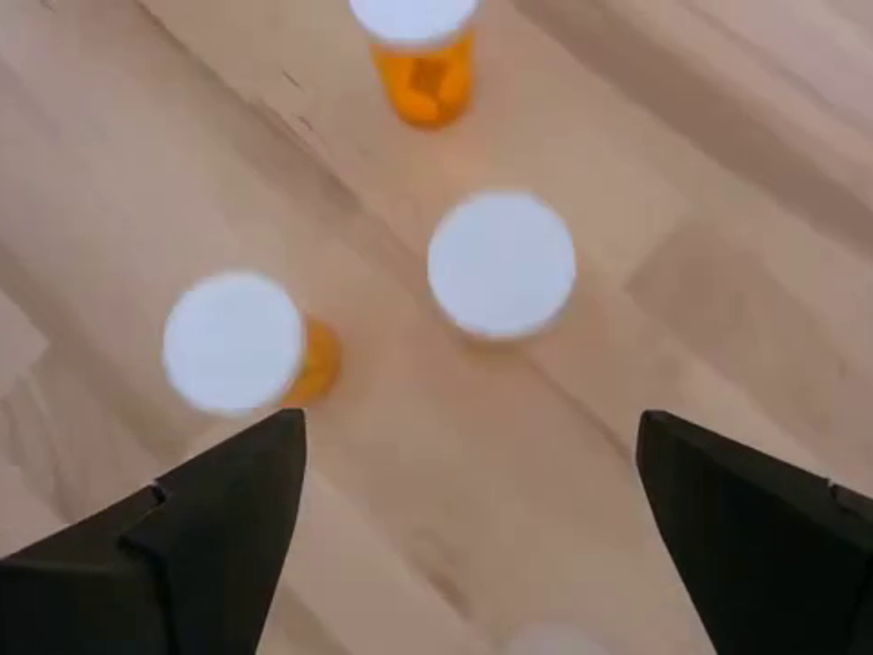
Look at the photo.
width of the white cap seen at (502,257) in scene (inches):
1.7
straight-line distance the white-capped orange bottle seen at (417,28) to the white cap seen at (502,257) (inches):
3.2
